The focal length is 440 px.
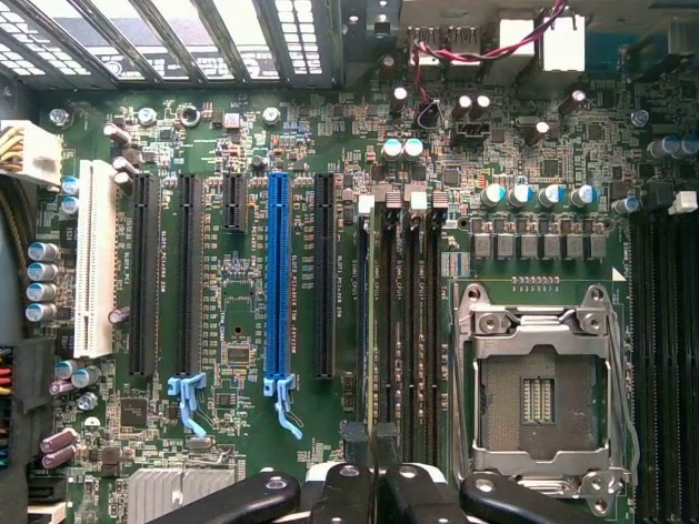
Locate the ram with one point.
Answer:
(371, 319)

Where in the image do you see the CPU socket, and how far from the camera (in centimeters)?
(545,390), 19.3 centimeters

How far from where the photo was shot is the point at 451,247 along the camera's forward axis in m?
0.200

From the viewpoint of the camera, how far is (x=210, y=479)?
0.623 ft

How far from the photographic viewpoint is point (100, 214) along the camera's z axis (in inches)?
7.58

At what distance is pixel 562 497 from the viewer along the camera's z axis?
18.8 centimetres

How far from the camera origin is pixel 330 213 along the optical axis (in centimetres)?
19.5

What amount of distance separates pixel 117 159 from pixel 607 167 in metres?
0.223

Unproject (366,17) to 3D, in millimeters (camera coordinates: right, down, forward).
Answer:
(7, -101, 180)

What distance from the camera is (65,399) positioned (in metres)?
0.197

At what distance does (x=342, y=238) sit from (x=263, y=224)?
0.037 metres

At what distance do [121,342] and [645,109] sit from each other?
0.266 m

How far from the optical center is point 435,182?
20.2 centimetres

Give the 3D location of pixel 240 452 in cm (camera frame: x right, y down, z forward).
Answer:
(-4.9, 8.6, 19.6)

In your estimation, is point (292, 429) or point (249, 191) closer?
point (292, 429)

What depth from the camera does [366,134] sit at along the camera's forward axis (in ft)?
0.670

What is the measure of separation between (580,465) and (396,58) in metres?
0.199
